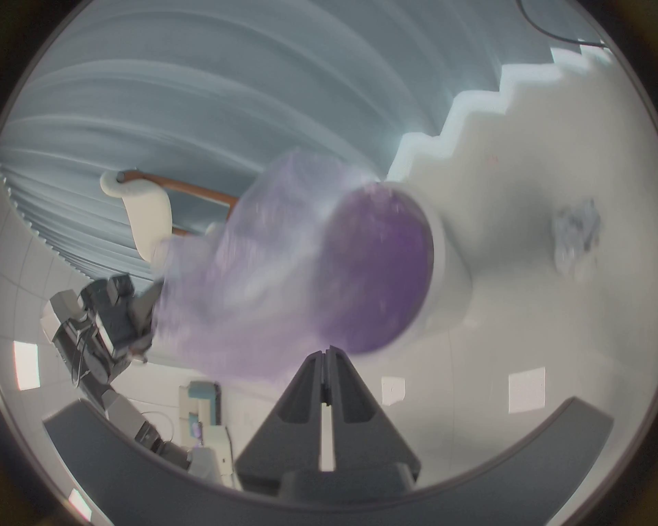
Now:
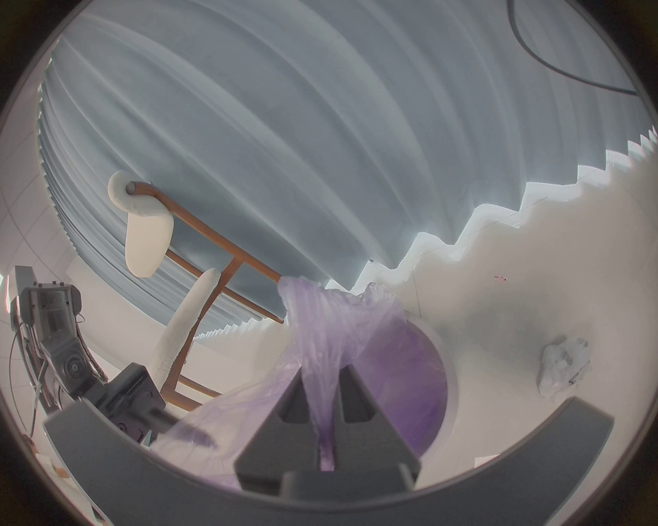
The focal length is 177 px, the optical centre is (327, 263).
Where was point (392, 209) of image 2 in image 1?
[367, 116]
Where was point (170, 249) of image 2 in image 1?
[174, 226]
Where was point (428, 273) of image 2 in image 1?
[420, 172]
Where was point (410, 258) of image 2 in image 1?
[400, 163]
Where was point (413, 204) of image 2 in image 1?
[386, 106]
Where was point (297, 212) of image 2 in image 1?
[275, 145]
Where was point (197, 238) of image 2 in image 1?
[194, 207]
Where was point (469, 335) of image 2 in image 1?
[471, 220]
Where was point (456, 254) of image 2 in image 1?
[446, 151]
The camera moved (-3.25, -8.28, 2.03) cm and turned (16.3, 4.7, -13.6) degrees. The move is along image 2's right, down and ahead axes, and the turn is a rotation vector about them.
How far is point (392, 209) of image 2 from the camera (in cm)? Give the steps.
In image 1: (367, 116)
Lens distortion: too large to triangulate
Depth ~ 44.1 cm
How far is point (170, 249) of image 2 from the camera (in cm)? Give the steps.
In image 1: (174, 226)
Lens distortion: too large to triangulate
Depth ~ 53.9 cm
